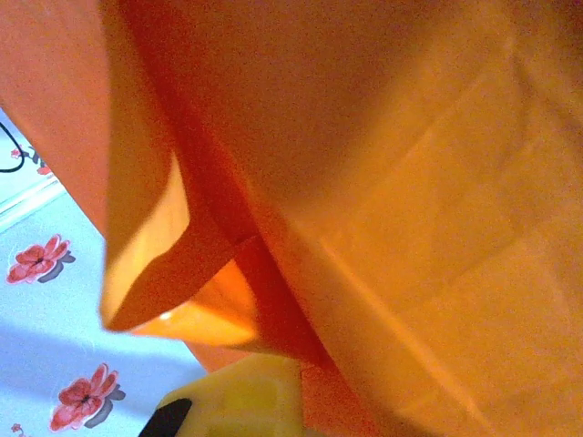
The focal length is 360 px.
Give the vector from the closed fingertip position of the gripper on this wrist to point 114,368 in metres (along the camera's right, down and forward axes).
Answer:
(-0.319, 0.227, 0.528)

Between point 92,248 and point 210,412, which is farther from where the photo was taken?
point 92,248

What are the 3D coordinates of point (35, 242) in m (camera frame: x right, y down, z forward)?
(-0.510, 0.046, 0.691)

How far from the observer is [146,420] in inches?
23.42

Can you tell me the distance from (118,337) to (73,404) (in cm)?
12.1

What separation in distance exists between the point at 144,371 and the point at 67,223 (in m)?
0.34

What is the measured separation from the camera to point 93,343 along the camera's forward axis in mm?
633

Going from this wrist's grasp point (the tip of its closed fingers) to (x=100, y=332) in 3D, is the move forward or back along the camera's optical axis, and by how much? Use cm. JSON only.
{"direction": "forward", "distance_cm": 54.9}

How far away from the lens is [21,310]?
638mm

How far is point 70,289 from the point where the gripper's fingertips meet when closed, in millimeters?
719

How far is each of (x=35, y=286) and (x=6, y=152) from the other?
0.814ft

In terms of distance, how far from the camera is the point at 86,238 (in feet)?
2.33

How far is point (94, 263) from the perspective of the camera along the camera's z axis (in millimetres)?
692

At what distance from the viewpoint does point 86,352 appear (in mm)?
625

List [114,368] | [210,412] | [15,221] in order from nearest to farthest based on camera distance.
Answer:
1. [210,412]
2. [114,368]
3. [15,221]

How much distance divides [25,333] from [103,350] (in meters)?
0.14

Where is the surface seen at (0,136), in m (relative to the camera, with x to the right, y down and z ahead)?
(-0.494, -0.140, 0.591)

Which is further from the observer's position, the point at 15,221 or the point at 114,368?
the point at 15,221

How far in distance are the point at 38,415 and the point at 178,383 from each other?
0.727ft

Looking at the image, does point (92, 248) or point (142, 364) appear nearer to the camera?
point (142, 364)

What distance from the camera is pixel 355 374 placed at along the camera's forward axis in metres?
0.07

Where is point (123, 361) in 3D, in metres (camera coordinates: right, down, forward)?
(-0.305, 0.255, 0.628)

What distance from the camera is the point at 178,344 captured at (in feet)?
2.15

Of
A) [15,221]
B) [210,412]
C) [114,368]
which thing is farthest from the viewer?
[15,221]

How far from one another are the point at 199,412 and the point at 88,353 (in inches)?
27.29

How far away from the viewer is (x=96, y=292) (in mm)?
669
